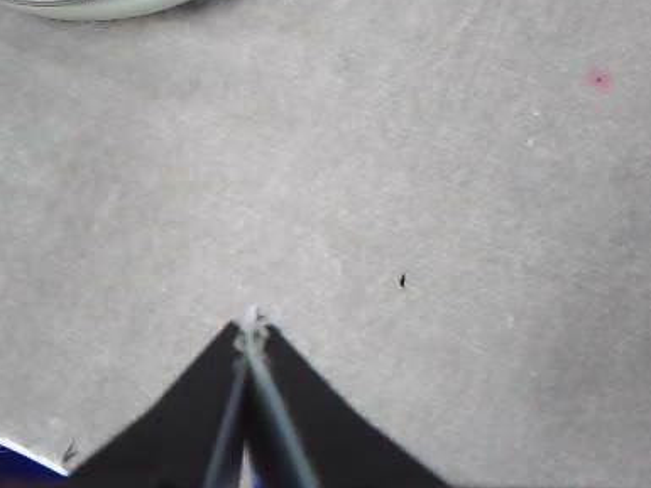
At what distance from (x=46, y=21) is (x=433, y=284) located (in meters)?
0.244

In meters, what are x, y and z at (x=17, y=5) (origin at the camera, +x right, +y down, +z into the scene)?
(-0.156, -0.121, 0.369)

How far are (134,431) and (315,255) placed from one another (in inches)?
10.08

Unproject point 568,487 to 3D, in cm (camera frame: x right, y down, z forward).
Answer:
(9.3, 9.3, 31.1)

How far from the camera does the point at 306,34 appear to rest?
1.241 feet

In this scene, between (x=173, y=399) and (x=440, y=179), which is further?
(x=440, y=179)

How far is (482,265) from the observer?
33.8cm

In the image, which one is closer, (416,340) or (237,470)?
(237,470)

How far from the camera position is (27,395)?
0.334 meters

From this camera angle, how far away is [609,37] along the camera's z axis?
365mm

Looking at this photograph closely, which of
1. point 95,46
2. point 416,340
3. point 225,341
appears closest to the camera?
point 225,341

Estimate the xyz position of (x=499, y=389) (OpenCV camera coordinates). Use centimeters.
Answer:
(7.0, 5.9, 32.3)

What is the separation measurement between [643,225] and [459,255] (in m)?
0.077

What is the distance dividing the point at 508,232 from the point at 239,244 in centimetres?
11.9

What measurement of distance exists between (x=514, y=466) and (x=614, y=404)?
0.153ft

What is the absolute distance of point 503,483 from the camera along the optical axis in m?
0.313

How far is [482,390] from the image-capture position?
1.062 feet

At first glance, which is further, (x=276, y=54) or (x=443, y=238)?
(x=276, y=54)

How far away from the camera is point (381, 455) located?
89mm

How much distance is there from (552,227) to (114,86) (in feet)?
0.723

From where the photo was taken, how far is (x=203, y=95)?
372mm

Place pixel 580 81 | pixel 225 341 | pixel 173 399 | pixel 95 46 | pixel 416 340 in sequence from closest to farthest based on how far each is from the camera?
pixel 173 399 < pixel 225 341 < pixel 416 340 < pixel 580 81 < pixel 95 46

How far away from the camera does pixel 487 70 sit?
365mm
